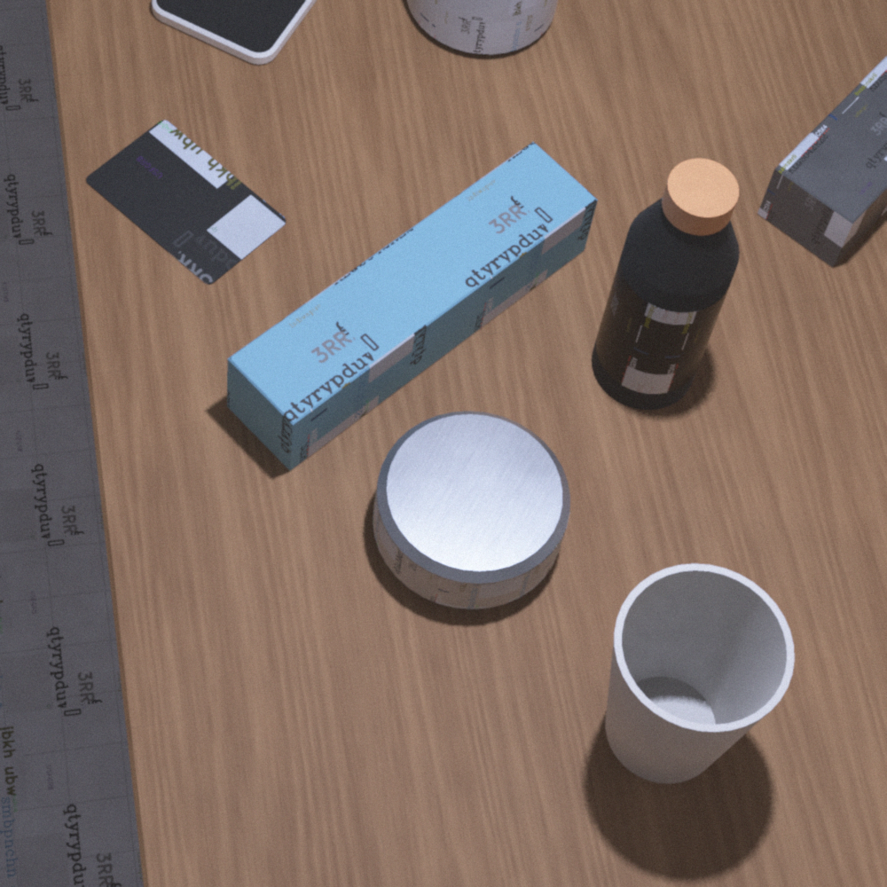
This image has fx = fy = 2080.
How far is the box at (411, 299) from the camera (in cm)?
98.7
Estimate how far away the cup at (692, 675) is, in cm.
80.6
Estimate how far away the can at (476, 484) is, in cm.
92.4
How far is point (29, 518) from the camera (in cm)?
176.5
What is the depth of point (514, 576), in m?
0.891
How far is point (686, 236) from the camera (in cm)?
87.1
